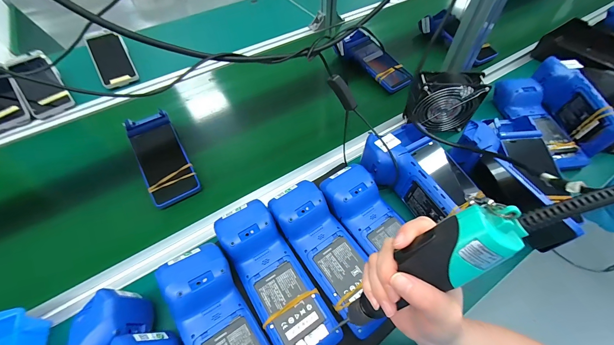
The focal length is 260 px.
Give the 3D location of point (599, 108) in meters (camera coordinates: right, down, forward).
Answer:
(0.520, -0.113, 0.471)

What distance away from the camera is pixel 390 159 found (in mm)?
424

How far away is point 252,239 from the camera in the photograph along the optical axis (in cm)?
37.5

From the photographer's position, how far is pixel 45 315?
362mm

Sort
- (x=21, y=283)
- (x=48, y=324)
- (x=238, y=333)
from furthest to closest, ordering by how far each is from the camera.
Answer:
(x=21, y=283) → (x=48, y=324) → (x=238, y=333)

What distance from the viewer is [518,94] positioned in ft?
1.763

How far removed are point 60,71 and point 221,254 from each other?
0.688m

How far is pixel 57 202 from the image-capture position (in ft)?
3.381

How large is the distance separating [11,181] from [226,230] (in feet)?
3.301

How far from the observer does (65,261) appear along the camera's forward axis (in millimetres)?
1099

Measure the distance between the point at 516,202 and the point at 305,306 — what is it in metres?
0.371

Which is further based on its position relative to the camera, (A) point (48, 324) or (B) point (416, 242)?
(A) point (48, 324)

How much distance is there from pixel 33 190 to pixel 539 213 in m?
1.378

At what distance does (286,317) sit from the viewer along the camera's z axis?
0.341 meters

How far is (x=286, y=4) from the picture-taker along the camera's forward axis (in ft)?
2.955

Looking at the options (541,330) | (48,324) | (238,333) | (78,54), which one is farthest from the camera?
(541,330)

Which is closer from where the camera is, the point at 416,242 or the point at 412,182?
the point at 416,242

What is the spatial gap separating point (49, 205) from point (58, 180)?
101mm

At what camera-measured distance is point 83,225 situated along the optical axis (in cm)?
113.6

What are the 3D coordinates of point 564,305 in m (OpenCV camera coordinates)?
(1.374, 0.712, 1.416)

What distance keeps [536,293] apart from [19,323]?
6.835 ft

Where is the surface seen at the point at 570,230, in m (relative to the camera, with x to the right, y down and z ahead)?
(0.351, 0.078, 0.352)
